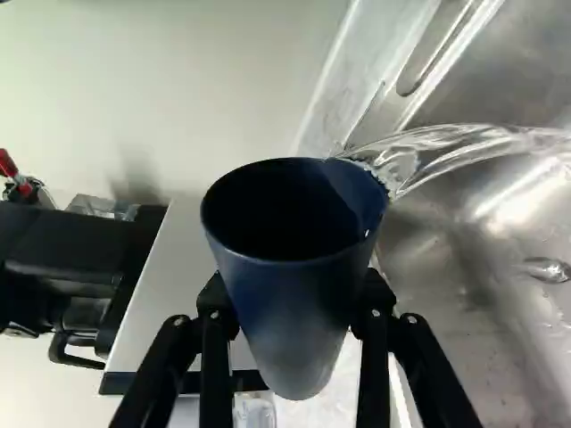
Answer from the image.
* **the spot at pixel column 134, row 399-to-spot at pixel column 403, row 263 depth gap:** 232 mm
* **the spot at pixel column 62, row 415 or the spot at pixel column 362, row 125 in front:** the spot at pixel column 362, row 125
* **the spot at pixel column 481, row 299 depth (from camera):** 271 mm
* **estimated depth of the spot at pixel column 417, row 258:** 302 mm
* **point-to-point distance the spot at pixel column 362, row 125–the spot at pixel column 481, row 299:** 321 mm
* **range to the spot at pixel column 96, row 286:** 382 mm
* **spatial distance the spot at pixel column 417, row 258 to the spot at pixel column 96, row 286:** 545 mm
